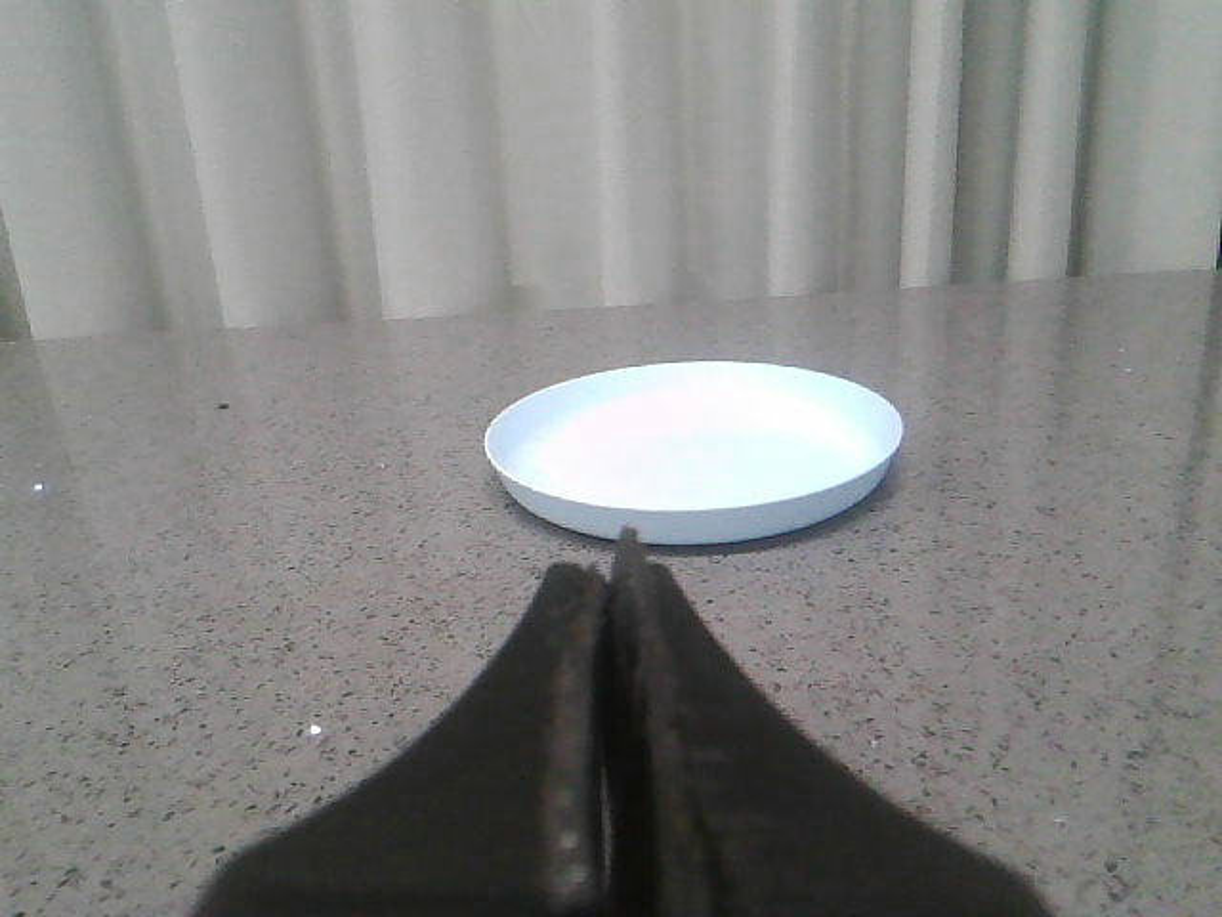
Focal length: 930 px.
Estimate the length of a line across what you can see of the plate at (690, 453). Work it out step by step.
Physical size ≈ 17.4 cm
Opposite edges: (485, 452), (894, 452)
Size in pixels = 894 − 485 = 409 px
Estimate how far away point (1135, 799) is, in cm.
22.0
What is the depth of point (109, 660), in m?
0.31
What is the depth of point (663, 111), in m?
0.71
